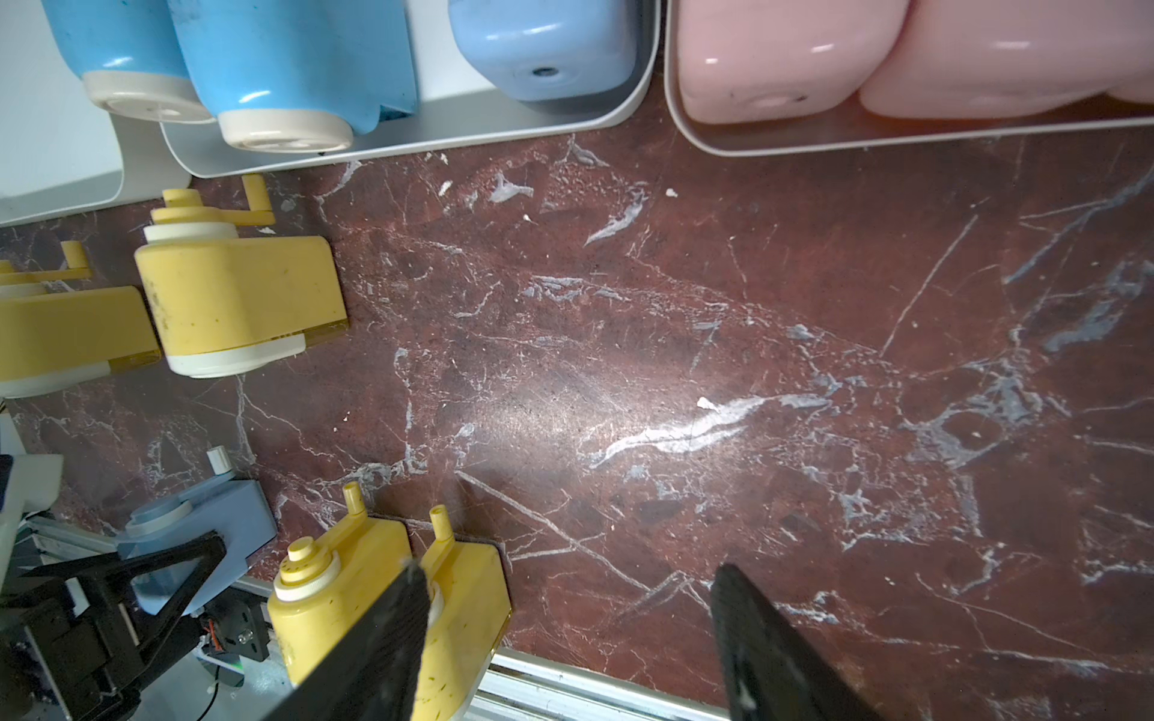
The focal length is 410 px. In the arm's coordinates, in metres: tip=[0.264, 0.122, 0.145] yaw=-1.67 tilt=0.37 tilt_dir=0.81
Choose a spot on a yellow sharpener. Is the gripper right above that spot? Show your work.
Yellow sharpener: at (246, 301)
Where the gripper would land: (642, 393)
Error right in the picture ≈ -0.198 m
Error up in the picture ≈ 0.046 m
Picture right, in the arm's axes = (cos(yaw), sin(yaw)) = (cos(-1.67), sin(-1.67)) = (-0.099, -0.995)
Picture up, in the arm's axes = (-sin(yaw), cos(yaw)) = (0.995, -0.099)
Move = error right × picture right + error up × picture up = -0.198 × (-0.099, -0.995) + 0.046 × (0.995, -0.099) = (0.065, 0.192) m
Target = tip + move = (0.264, 0.122) + (0.065, 0.192) = (0.329, 0.314) m
Length of the move = √(0.065² + 0.192²) = 0.203 m
Lined up (within 0.02 m)? 0.203 ≥ 0.02, so no
